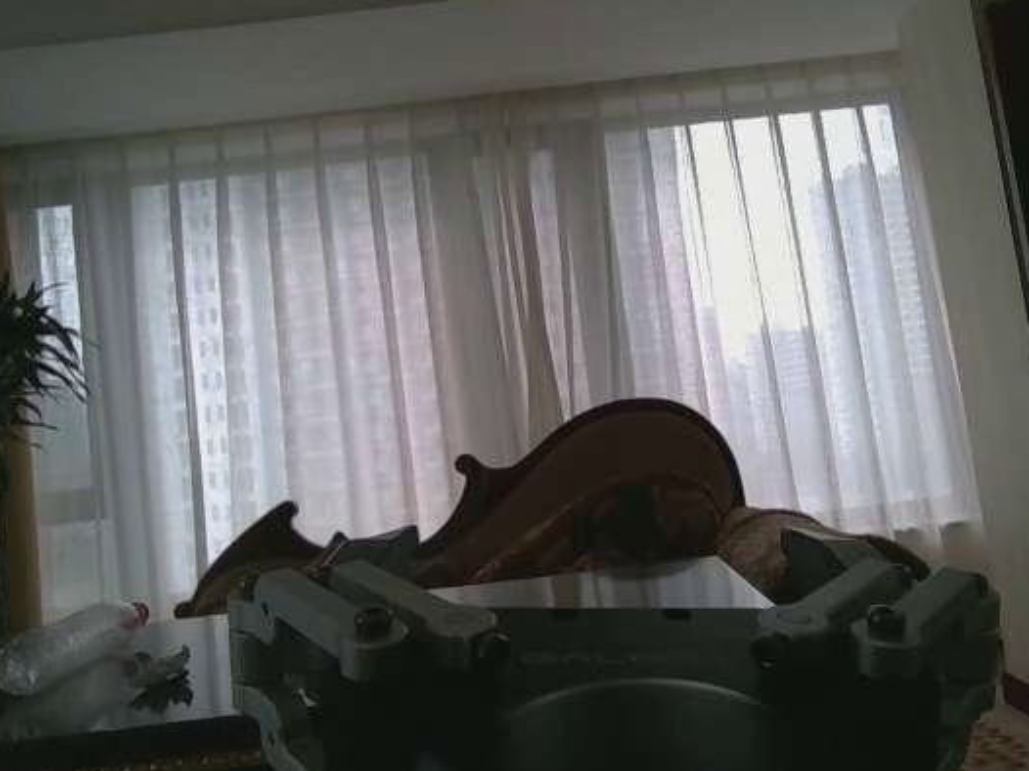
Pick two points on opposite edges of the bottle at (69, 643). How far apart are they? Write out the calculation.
True size ≈ 5.7 cm
Edge pixels: (59, 619), (81, 669)
Size in the image = √((81 − 59)² + (669 − 619)²) = 55 px
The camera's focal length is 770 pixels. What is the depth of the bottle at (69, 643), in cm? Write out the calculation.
Depth = focal length × true size ÷ size in the image = 770 × 5.7 ÷ 55 = 79.8 cm
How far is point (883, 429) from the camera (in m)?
2.906
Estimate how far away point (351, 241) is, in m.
2.920
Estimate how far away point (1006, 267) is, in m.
2.075
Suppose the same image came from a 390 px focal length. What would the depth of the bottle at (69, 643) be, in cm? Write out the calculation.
Depth = focal length × true size ÷ size in the image = 390 × 5.7 ÷ 55 = 40.4 cm
